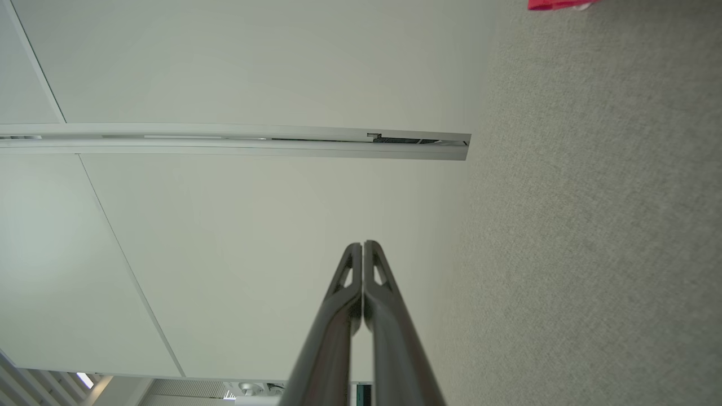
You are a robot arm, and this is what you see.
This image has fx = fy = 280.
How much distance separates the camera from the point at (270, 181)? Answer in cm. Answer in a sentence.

From where the picture was taken, the point at (270, 181) is about 68.9 cm away.

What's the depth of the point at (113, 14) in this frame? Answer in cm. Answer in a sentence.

The scene depth at the point at (113, 14) is 52.8 cm.

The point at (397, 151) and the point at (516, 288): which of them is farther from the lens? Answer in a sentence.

Checking the point at (397, 151) against the point at (516, 288), the farther from the camera turns out to be the point at (397, 151).

